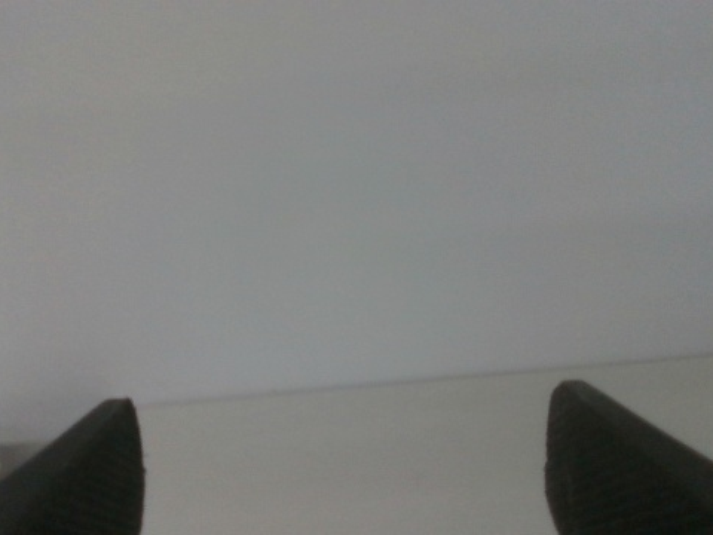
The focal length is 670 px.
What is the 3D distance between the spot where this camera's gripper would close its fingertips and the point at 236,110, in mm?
467

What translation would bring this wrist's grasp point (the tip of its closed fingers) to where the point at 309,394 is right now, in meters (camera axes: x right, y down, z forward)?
(-0.048, 0.100, 0.564)

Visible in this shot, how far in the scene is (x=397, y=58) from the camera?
53.6cm

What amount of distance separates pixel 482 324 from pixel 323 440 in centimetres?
19.0

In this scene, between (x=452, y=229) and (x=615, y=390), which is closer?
(x=452, y=229)

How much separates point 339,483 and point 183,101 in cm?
34.6

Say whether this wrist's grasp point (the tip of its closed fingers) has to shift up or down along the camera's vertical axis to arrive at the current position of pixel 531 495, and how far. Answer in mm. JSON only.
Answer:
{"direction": "down", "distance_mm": 157}

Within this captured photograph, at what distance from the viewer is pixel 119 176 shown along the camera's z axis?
566 mm

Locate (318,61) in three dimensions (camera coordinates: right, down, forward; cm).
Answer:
(-3.0, -16.3, 53.4)

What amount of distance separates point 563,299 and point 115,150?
43.0 cm

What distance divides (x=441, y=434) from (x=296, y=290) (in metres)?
0.189

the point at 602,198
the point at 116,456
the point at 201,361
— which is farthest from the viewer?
the point at 201,361

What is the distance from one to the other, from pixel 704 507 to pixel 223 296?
1.879 feet

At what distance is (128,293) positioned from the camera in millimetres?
617

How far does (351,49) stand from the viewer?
531mm

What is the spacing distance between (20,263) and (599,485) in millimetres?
601

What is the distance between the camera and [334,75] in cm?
54.0

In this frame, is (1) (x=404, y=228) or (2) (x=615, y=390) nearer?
(1) (x=404, y=228)

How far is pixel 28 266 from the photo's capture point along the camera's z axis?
59.8cm

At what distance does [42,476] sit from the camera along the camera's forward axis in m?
0.087

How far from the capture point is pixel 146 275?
0.610 metres

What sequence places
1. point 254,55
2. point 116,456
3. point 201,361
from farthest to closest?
point 201,361 > point 254,55 > point 116,456

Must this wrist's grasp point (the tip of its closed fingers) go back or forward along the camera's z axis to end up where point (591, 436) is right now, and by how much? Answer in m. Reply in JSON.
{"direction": "back", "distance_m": 0.019}

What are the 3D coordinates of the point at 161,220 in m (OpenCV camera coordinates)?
(-0.172, -0.041, 0.587)

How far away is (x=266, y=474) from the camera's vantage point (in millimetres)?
592

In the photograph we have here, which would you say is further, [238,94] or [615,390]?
[615,390]

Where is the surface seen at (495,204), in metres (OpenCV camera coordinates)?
(0.123, -0.056, 0.600)
